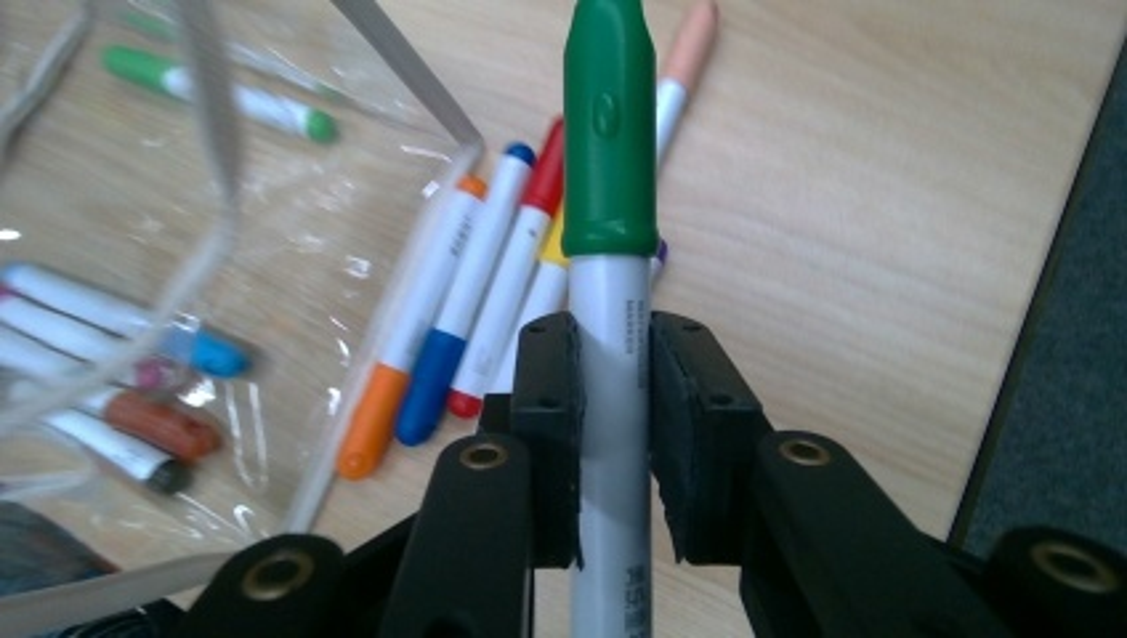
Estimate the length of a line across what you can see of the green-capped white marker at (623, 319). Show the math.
True size ~ 1.4 cm
Endpoints: (575, 319), (649, 319)
Apparent size = 649 - 575 = 74 px
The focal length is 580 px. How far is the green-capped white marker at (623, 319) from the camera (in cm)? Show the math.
Depth = focal length * true size / apparent size = 580 * 1.4 / 74 = 11.0 cm
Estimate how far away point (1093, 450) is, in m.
0.79
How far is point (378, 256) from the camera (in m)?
0.26
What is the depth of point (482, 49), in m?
0.28
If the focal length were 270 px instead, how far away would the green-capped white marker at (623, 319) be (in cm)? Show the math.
Depth = focal length * true size / apparent size = 270 * 1.4 / 74 = 5.1 cm
